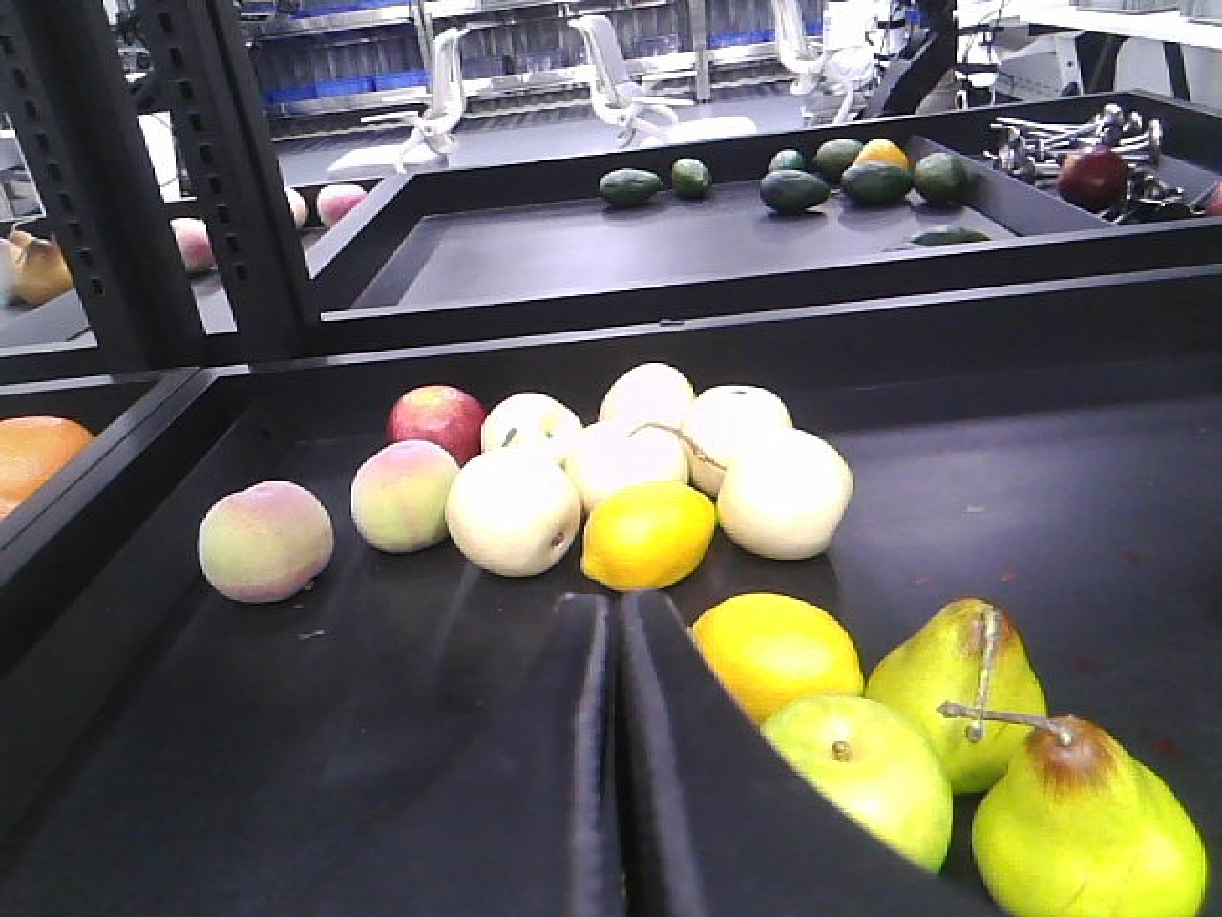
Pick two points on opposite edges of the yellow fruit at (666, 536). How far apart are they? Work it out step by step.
Physical size ≈ 7.8 cm
Opposite edges: (585, 536), (711, 536)
Size in pixels = 711 − 585 = 126 px
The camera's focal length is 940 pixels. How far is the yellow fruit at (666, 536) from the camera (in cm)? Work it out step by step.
Depth = focal length × physical size / size in pixels = 940 × 7.8 / 126 = 58.2 cm
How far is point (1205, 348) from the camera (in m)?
0.791
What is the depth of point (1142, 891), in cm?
32.4
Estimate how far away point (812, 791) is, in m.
0.075
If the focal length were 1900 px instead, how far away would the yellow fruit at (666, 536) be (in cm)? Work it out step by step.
Depth = focal length × physical size / size in pixels = 1900 × 7.8 / 126 = 117.6 cm
